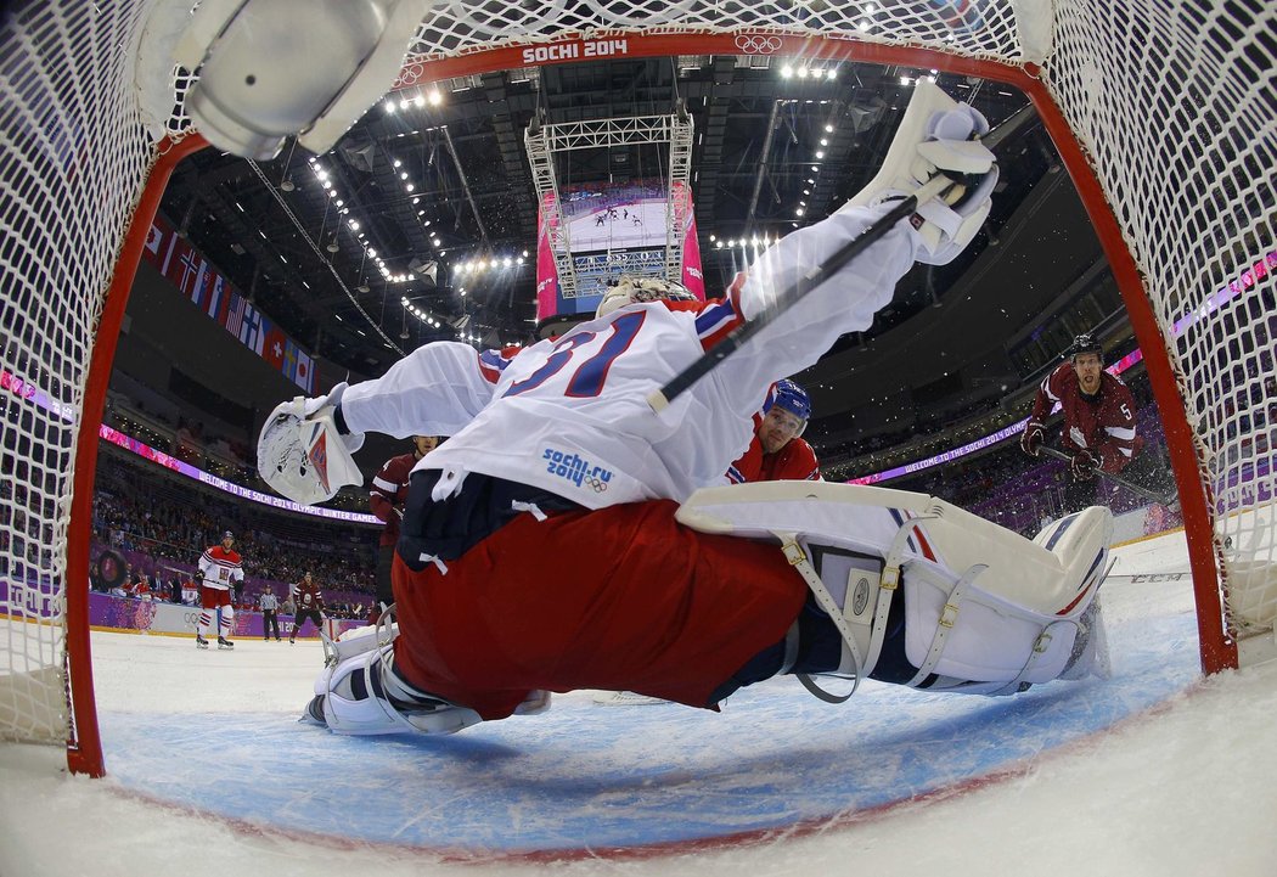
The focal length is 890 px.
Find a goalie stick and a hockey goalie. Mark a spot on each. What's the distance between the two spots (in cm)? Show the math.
Goalie stick: pixel (827, 268), depth ≈ 140.8 cm
Hockey goalie: pixel (654, 511), depth ≈ 137.0 cm
Difference in the image plane ≈ 47.2 cm
Depth difference = 140.8 - 137.0 = 3.8 cm
Distance = sqrt(difference in the image plane^2 + depth difference^2) = sqrt(47.2^2 + 3.8^2) = 47.4 cm
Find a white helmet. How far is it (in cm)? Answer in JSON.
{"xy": [641, 292], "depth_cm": 180.0}
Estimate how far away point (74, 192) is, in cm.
149.7
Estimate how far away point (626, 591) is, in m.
1.29
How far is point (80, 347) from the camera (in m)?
1.57
